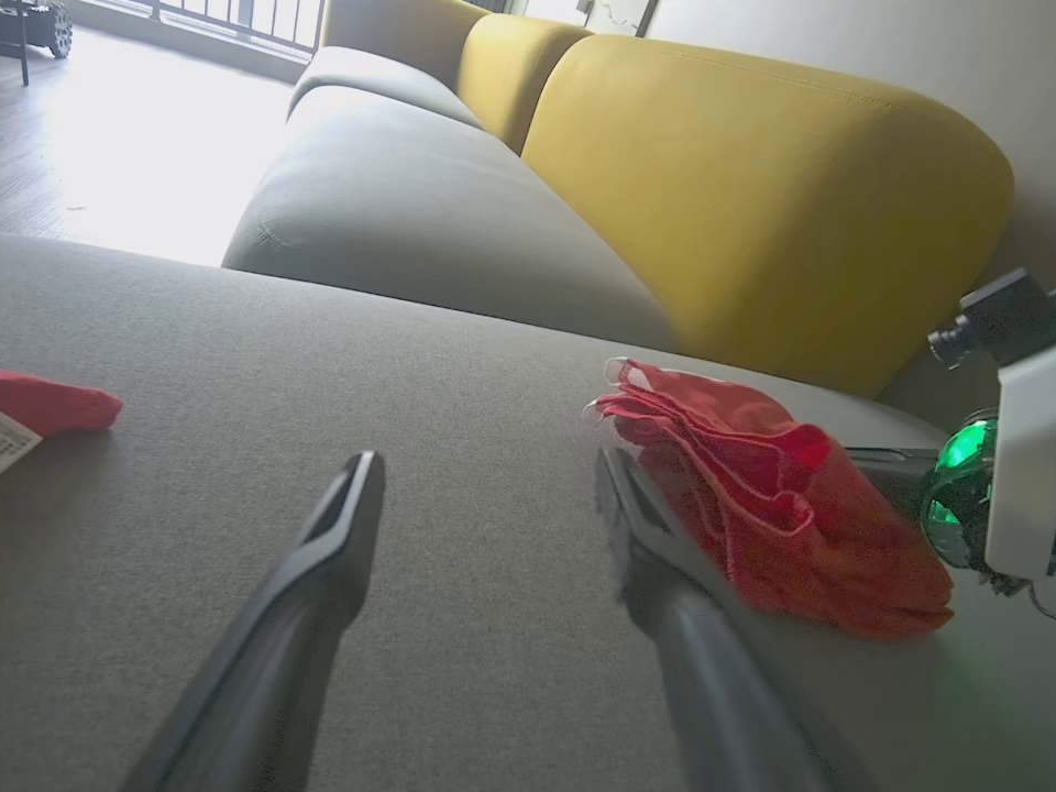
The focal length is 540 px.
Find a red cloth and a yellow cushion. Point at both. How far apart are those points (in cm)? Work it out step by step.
Red cloth: at (796, 526), depth ≈ 25.2 cm
Yellow cushion: at (791, 190), depth ≈ 64.2 cm
Gap across the image ≈ 39.6 cm
Depth gap = 64.2 − 25.2 = 39.0 cm
Straight-line distance = √(gap across the image² + depth gap²) = √(39.6² + 39.0²) = 55.6 cm
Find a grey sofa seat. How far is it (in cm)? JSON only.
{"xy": [400, 210], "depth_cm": 65.4}
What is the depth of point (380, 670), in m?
0.18
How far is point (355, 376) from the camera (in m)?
0.31
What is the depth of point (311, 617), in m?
0.07
